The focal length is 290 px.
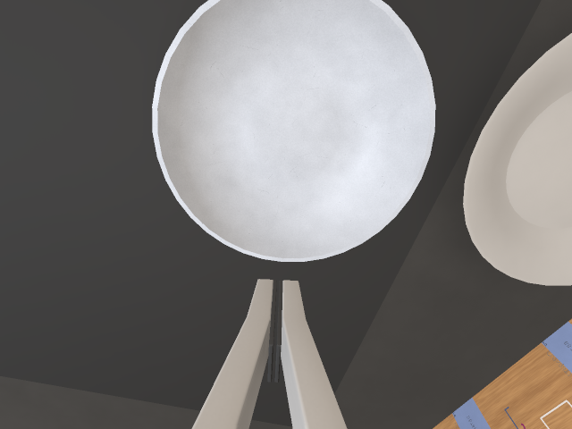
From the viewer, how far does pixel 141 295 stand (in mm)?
267

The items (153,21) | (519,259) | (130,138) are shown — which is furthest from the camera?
(519,259)

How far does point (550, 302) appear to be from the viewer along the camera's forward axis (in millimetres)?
271

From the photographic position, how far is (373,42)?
0.539ft

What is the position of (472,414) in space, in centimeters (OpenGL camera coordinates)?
(31.8, -34.1, -49.3)

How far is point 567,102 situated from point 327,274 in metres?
0.211

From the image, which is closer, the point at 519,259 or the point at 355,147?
the point at 355,147

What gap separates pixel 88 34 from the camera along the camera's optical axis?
0.183m

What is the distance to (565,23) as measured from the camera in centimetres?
18.1

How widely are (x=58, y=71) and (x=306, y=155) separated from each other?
175 millimetres

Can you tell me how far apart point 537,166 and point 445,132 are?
0.075 metres

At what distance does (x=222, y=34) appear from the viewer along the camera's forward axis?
16.3 centimetres

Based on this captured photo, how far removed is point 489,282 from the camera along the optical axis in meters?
0.262

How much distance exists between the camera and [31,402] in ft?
1.088

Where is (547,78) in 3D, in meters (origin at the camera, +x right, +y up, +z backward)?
(0.163, 0.085, -0.179)

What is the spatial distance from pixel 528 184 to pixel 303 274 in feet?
0.620
